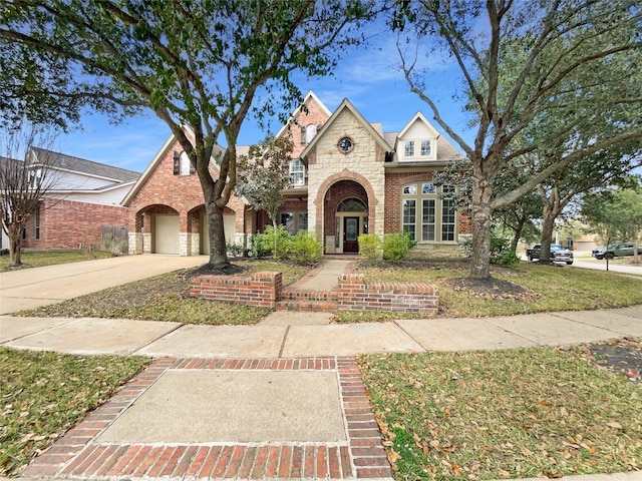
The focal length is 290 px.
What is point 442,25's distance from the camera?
22.5ft

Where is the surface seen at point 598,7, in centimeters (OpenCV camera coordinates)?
(612, -514, 643)

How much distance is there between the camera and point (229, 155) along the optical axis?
8055 mm

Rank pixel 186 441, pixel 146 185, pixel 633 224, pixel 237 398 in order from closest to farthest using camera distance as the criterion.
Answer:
pixel 186 441
pixel 237 398
pixel 146 185
pixel 633 224

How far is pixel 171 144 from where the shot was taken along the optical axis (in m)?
16.5

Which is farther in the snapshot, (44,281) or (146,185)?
(146,185)

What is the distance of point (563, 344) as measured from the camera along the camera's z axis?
4.18 m

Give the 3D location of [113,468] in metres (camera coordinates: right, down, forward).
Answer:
(-1.42, 1.56, 1.99)

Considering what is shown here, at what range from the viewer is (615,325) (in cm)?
510

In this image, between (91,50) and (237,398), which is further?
(91,50)

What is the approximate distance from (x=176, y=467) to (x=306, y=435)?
0.93m

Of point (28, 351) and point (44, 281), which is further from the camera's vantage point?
point (44, 281)

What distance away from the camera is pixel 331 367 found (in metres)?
3.44

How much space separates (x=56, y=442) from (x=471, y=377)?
3.81 metres

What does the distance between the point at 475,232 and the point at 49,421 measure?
28.7ft

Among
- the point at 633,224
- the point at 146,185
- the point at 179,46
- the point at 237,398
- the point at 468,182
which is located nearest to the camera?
the point at 237,398

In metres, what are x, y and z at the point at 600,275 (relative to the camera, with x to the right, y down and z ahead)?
(10.62, 1.32, 11.08)

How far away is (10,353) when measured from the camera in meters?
3.73

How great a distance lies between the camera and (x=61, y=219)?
19094 millimetres

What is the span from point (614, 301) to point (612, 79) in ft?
18.2

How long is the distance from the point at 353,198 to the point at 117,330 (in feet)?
43.8

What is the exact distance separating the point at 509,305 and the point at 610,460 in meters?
4.45

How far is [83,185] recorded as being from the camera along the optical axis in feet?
76.4
